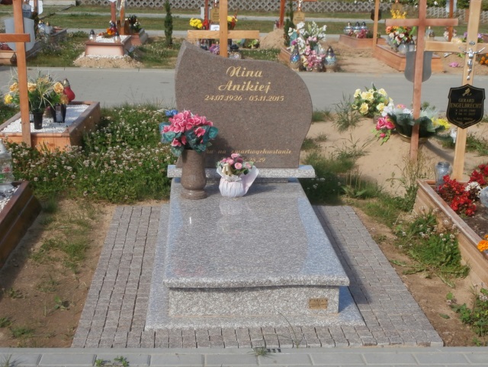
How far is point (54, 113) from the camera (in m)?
6.790
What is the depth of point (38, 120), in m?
6.452
